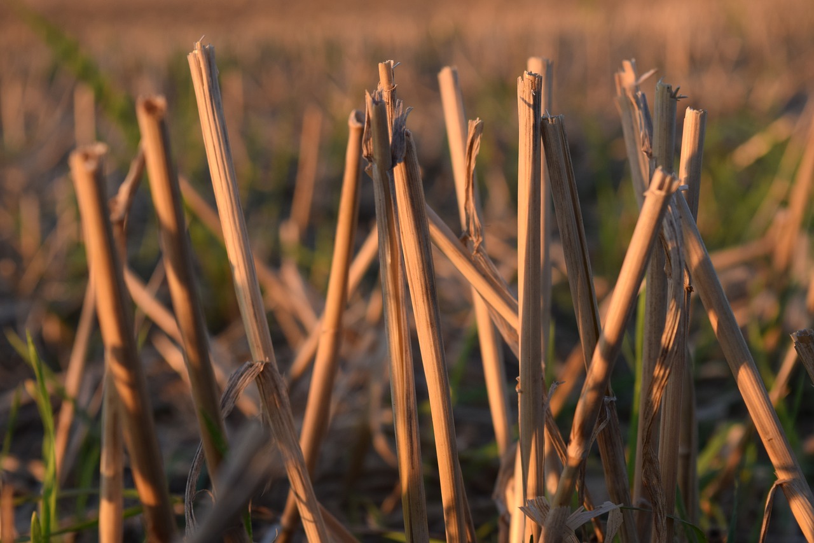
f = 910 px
Input: For a two-finger grasp, how wide is the bent straw at pixel [248, 286]? Use centimetres.
Output: 0.4 centimetres
